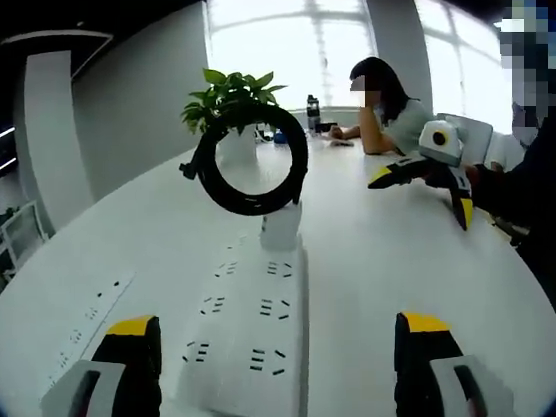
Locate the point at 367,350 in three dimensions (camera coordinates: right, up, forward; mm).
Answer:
(72, -110, 128)

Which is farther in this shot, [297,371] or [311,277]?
[311,277]

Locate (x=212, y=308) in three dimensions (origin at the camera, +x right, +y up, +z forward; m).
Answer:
(-0.052, -0.079, 0.150)

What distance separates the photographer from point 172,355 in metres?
0.134

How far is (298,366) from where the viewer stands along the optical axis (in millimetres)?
106

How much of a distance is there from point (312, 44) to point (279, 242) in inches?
87.20

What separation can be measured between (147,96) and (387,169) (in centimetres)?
261.3

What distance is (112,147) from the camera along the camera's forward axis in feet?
7.006

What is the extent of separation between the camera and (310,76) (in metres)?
1.789

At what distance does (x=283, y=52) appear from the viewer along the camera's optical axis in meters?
1.699

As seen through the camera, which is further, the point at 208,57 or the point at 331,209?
the point at 208,57

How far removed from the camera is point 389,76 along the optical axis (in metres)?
0.611

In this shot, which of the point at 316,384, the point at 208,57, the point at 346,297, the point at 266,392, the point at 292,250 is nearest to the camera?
the point at 266,392

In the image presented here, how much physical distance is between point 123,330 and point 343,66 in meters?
2.310

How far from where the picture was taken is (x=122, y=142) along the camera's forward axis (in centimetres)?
211.0

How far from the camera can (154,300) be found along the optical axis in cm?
19.5

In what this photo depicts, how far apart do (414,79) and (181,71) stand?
2450 millimetres

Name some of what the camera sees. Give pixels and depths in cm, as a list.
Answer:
- white charger (281,225): 20.2 cm
- seated person (389,109): 67.1 cm
- potted plant (235,90): 64.0 cm
- white plastic power strip (249,334): 12.2 cm
